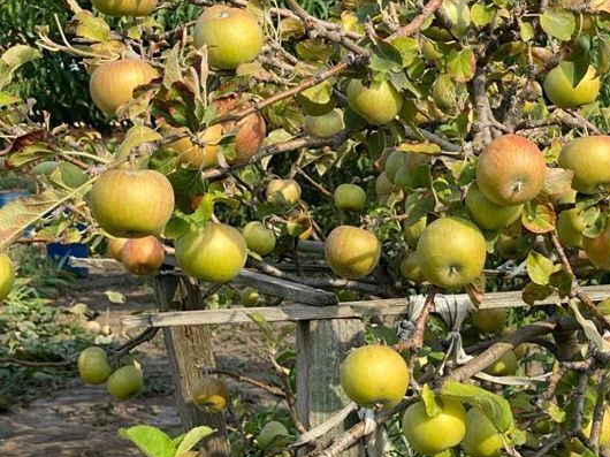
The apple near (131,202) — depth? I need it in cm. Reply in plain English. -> Along the camera's viewing axis, the apple near (131,202) is 134.5 cm out.
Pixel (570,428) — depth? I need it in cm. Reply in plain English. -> Along the camera's viewing axis, pixel (570,428) is 177.6 cm out.
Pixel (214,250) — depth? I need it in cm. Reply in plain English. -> Along the camera's viewing axis, pixel (214,250) is 152.2 cm out.
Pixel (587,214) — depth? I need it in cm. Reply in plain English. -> Along the camera's viewing axis, pixel (587,214) is 159.7 cm out.
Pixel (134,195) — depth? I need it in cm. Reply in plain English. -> Along the camera's viewing axis, pixel (134,195) is 134.5 cm out.
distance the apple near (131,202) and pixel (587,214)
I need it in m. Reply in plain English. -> Straight-line distance, the apple near (131,202) to pixel (587,214): 0.477 m.
